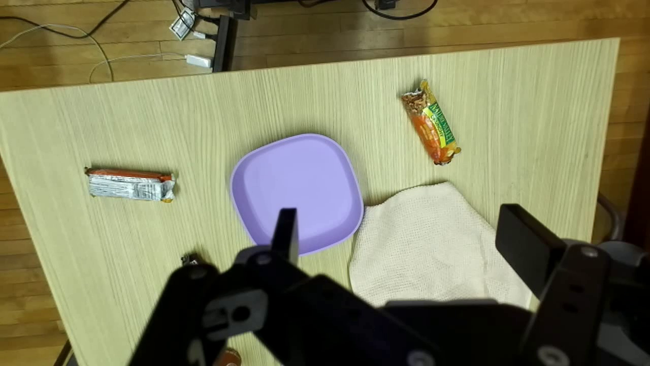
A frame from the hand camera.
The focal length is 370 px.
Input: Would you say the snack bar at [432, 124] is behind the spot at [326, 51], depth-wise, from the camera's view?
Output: no
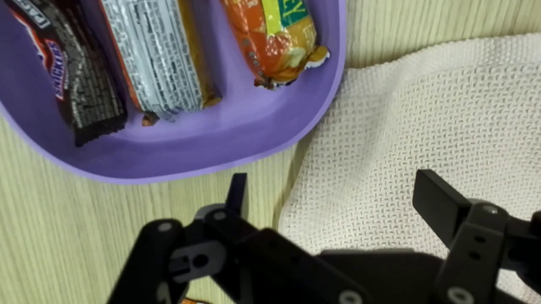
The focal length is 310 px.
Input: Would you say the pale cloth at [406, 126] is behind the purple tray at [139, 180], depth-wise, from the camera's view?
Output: yes
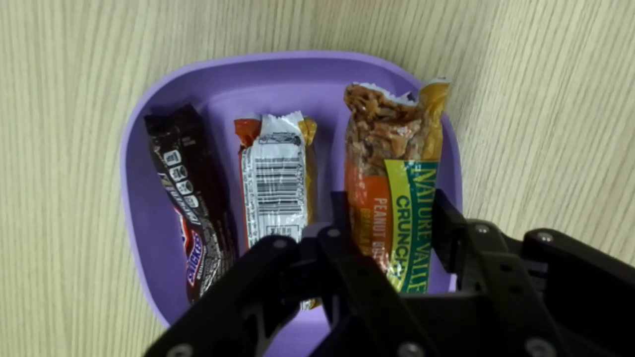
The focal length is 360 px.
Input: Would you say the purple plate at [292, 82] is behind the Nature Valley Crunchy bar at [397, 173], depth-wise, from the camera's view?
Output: yes
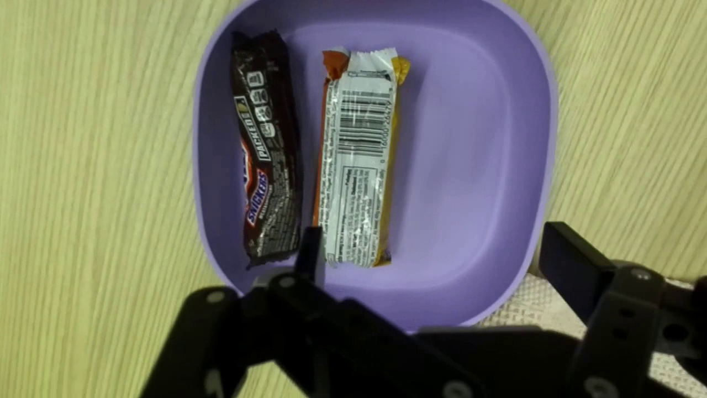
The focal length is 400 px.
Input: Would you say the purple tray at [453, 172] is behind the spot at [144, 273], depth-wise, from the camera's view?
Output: no
